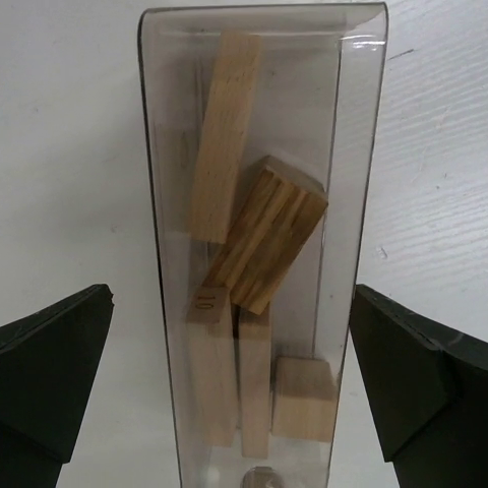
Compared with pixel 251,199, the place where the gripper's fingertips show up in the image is lower.
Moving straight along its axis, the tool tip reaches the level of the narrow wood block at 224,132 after 4 cm.
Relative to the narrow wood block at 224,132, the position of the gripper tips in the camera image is lower.
